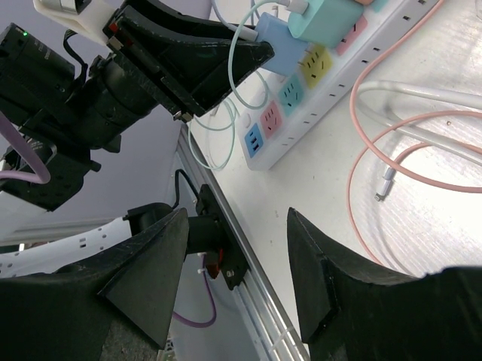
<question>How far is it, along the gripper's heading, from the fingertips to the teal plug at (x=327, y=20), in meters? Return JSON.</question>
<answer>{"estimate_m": 0.161}</answer>
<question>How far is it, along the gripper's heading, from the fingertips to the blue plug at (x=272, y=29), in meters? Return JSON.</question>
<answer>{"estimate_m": 0.173}</answer>
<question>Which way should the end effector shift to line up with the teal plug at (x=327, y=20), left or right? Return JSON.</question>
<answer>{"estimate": "right"}</answer>
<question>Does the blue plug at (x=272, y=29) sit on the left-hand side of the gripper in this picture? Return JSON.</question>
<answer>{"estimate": false}</answer>
